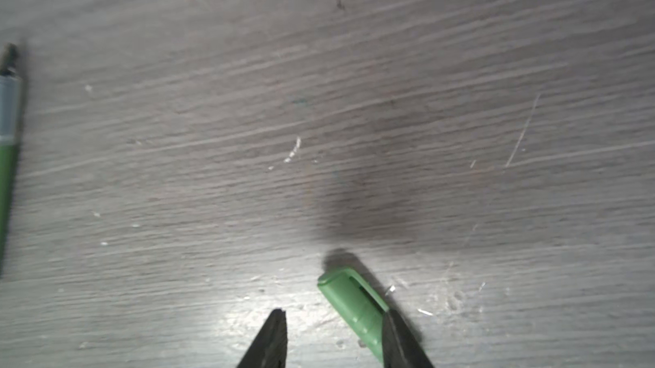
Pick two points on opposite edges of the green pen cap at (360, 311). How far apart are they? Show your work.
Physical size: about 1.7 cm
Edge pixels: (347, 323), (379, 295)
Size in the image = sqrt((379 - 347)^2 + (323 - 295)^2) = 43 px
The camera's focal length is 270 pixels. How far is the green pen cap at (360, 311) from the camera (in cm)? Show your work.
Distance from the camera = focal length * physical size / size in the image = 270 * 1.7 / 43 = 10.7 cm
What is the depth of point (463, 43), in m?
0.106
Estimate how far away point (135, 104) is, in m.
0.129
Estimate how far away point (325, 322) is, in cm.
12.9
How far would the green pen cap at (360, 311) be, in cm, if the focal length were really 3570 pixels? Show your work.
Distance from the camera = focal length * physical size / size in the image = 3570 * 1.7 / 43 = 141.1 cm
